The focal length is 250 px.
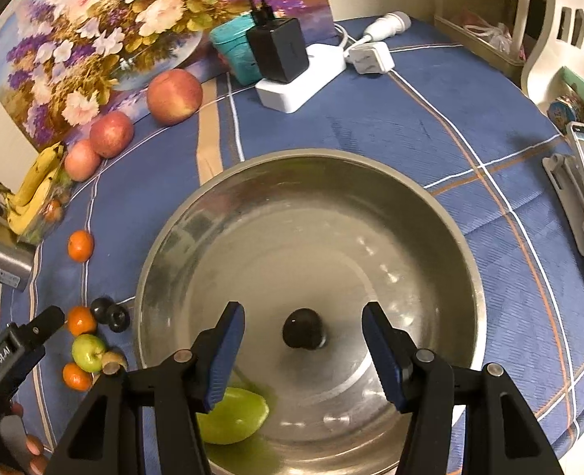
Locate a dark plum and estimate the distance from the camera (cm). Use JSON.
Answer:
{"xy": [303, 328], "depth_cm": 13.9}

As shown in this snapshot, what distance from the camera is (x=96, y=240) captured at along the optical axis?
0.24 meters

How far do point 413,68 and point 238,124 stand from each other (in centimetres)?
22.9

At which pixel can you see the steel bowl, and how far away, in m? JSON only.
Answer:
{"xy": [447, 231], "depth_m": 0.129}

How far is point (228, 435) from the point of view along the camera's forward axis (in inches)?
4.42

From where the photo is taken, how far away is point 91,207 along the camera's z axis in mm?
274

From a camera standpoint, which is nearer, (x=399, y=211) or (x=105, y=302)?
(x=399, y=211)

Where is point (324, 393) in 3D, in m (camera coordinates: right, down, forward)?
(0.020, 0.099, 0.138)

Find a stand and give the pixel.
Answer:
(568,199)

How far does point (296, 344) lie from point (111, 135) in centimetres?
36.6

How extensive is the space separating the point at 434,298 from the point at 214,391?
0.14 meters

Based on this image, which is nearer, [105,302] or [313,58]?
[105,302]

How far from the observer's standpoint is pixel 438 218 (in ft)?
0.44

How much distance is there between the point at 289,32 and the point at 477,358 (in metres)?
0.29

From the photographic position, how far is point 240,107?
0.27 metres

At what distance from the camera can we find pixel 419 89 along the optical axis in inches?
8.64

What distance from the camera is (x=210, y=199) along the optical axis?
0.19m

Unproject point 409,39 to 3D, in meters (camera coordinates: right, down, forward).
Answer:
(0.180, -0.314, 0.274)

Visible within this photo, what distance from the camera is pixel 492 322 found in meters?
0.12

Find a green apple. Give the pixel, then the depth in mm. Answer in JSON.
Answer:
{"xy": [237, 417], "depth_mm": 118}

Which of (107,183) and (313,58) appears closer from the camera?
(313,58)
